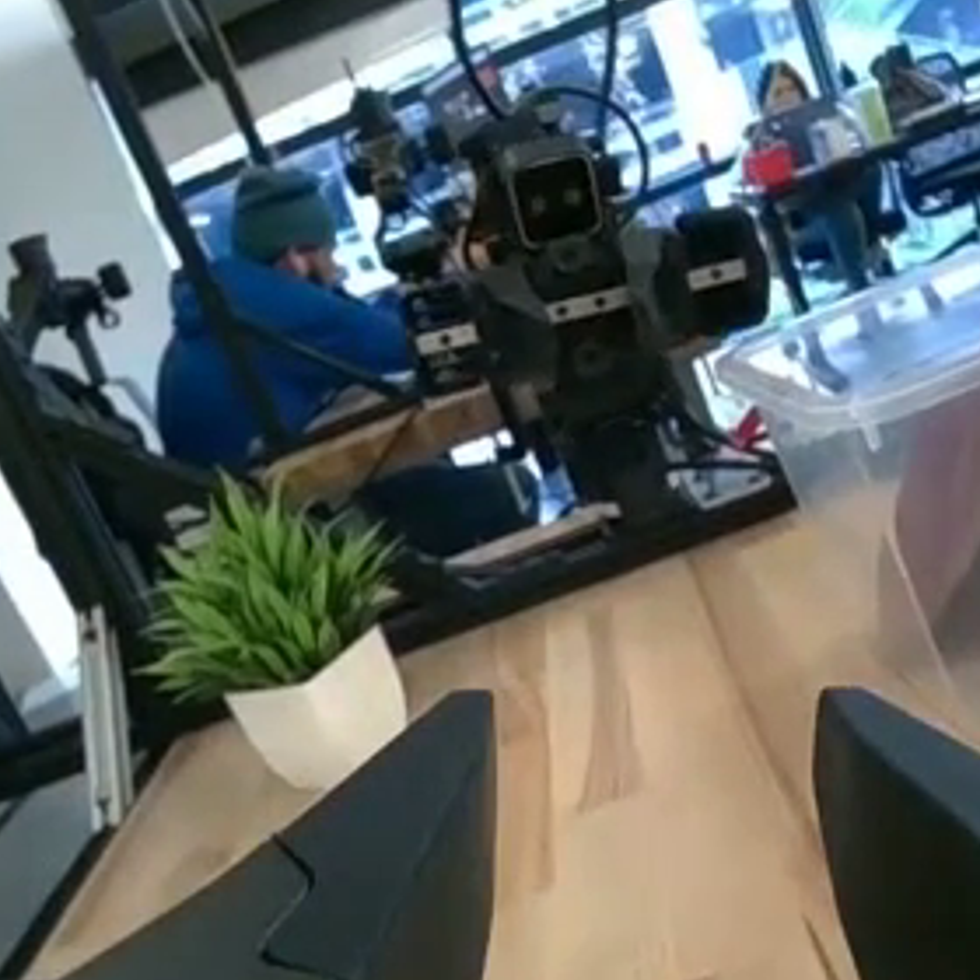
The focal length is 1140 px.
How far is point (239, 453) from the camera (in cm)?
204.4
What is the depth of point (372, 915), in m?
0.064
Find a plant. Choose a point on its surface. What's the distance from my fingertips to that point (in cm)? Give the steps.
Where the fingertips would meet: pixel (681, 760), depth ≈ 10.9 cm
Plant: pixel (274, 593), depth ≈ 58.8 cm
Forward = object depth − fingertip depth = 58.8 − 10.9 = 47.9 cm
Right of the fingertips ≈ -16.4 cm
Down from the fingertips ≈ -0.5 cm
Straight-line distance = √(forward² + right² + down²) = √(47.9² + (-16.4)² + (-0.5)²) = 50.6 cm
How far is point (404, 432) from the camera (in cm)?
186.5
